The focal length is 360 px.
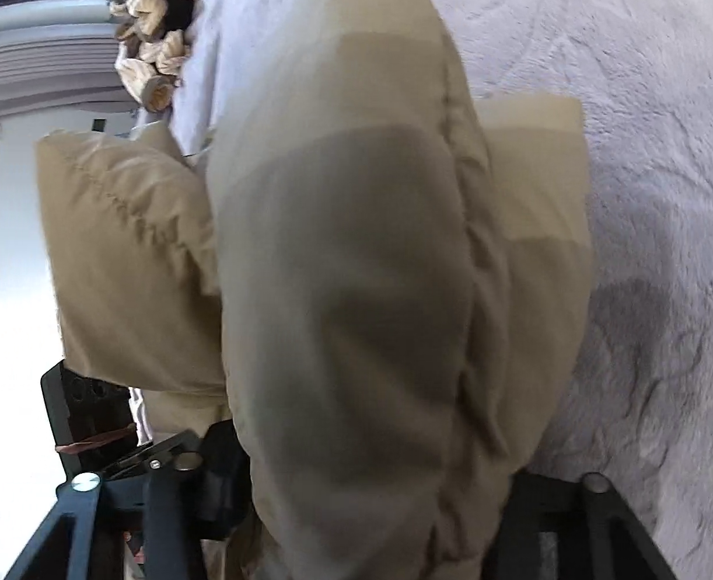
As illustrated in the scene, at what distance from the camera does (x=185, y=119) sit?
54.6 cm

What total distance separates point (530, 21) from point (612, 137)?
0.146ft

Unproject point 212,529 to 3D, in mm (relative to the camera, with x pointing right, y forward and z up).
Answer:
(-32, 62, -54)

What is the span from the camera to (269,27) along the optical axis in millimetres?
224

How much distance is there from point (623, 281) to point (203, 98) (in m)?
0.509

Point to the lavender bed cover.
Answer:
(688, 97)

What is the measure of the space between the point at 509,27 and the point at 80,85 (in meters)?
2.338

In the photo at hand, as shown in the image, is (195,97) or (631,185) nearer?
(631,185)

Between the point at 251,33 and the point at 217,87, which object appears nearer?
the point at 251,33

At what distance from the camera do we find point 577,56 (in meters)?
0.066

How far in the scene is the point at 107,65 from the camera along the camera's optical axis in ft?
4.170

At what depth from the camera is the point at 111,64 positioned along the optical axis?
1.278 metres

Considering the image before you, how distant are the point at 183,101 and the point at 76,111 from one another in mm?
1865

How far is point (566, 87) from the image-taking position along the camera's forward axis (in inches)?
2.81

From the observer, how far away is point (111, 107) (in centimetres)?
161.8

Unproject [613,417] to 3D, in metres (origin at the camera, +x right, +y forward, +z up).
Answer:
(0.072, 0.074, -0.035)

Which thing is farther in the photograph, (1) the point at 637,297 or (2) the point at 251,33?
(2) the point at 251,33

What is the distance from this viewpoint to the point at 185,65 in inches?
21.34
